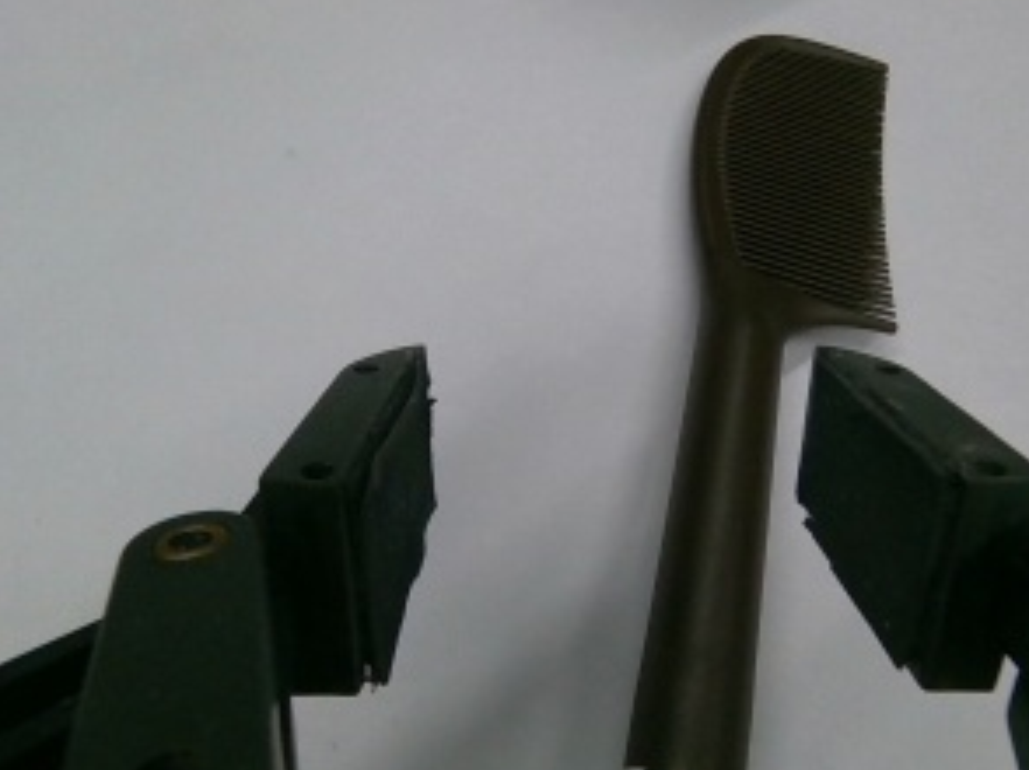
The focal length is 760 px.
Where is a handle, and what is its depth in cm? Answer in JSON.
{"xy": [698, 677], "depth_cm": 12.1}
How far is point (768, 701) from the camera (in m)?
0.139
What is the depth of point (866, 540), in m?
0.090
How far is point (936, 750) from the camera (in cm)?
13.7
